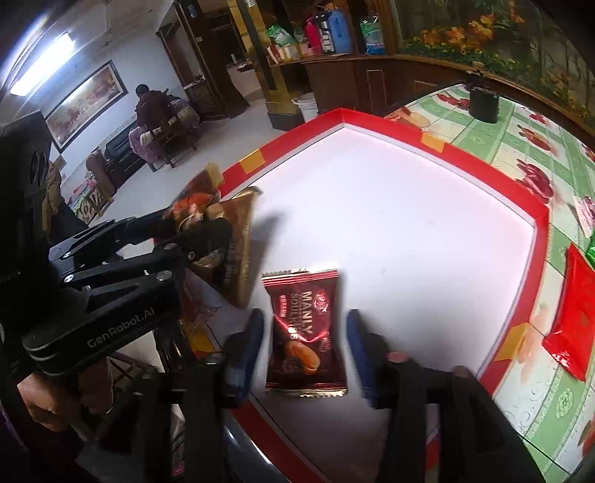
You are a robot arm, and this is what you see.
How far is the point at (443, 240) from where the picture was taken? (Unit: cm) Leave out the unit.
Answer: 14.6
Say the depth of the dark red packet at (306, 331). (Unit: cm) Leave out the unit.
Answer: 12.1
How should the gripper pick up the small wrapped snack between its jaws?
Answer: Close gently on both sides of the wrapper so that the food inside isn't crushed.
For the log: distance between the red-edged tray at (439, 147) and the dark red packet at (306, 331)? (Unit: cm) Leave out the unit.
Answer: 20.6
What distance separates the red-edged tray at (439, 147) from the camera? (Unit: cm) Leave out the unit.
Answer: 17.7
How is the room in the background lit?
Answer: A bright white ceiling light shines at the upper left.
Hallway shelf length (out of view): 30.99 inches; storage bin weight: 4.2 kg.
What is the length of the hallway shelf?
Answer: 30.99 inches
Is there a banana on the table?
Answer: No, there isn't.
